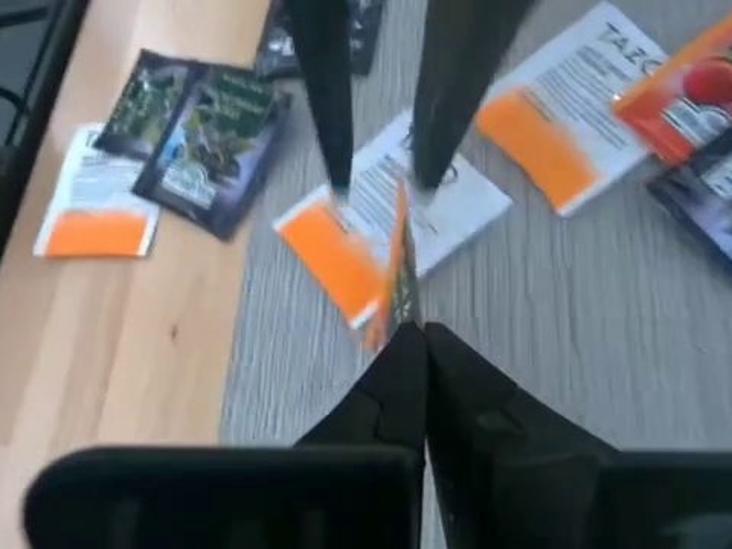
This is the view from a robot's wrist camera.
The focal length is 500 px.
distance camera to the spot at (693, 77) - 18.7 centimetres.
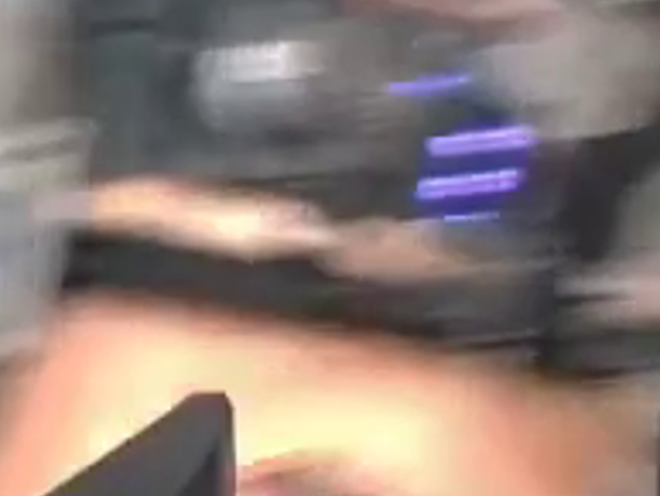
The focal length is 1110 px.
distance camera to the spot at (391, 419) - 67.7 centimetres.
